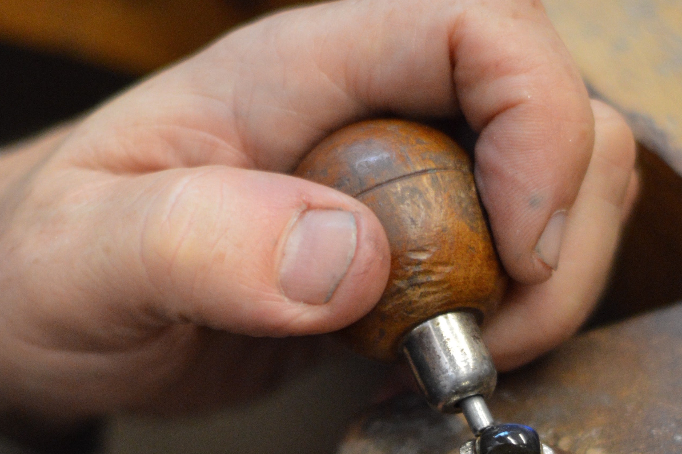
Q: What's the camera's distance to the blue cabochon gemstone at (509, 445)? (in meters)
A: 0.23
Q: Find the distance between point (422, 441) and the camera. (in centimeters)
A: 26
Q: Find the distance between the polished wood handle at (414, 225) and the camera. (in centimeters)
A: 24
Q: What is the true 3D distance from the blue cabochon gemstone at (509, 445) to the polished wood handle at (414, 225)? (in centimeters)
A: 4
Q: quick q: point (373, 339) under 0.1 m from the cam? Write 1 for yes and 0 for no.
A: 0
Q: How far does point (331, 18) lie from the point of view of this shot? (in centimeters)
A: 28
